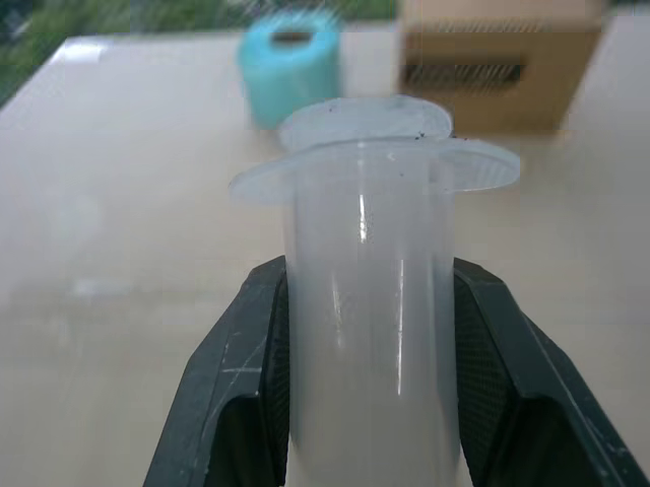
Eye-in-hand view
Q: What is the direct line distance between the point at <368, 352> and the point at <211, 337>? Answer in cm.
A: That's roughly 2.8cm.
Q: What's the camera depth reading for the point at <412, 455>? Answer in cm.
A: It's roughly 7.2cm from the lens.
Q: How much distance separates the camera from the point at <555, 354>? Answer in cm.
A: The camera is 6.2cm from the point at <555, 354>.
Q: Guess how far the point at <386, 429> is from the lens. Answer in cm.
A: Maybe 7.2cm.
